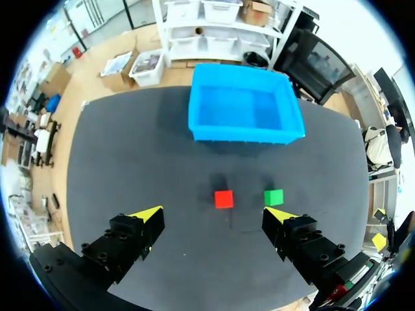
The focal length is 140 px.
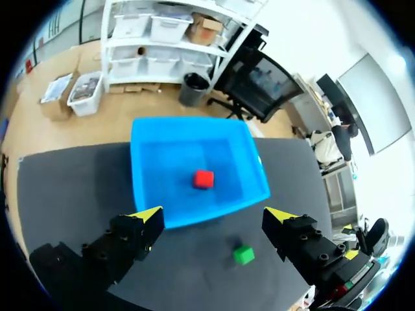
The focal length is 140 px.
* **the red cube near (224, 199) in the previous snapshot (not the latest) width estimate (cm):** 3
